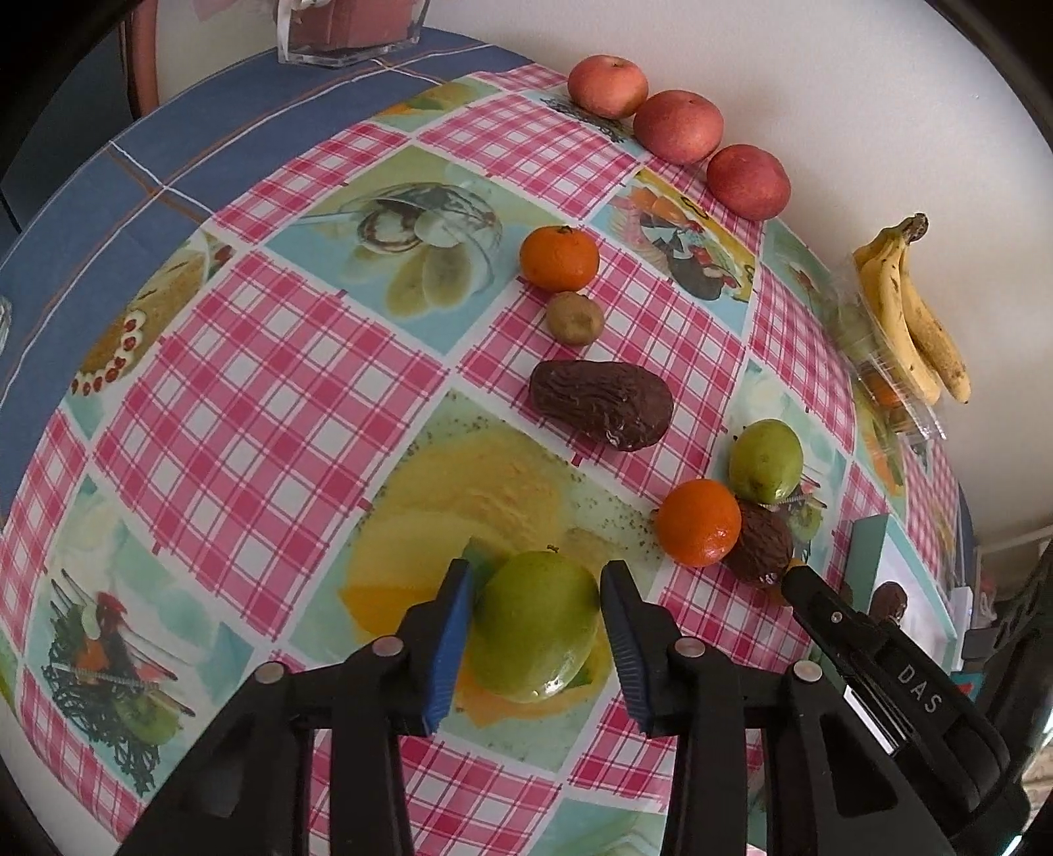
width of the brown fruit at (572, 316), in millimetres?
25 millimetres.
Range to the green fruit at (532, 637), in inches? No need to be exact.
4 inches.
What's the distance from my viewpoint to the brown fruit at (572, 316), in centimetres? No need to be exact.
16 centimetres.
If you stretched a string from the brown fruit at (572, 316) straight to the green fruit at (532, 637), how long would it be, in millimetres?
125 millimetres.
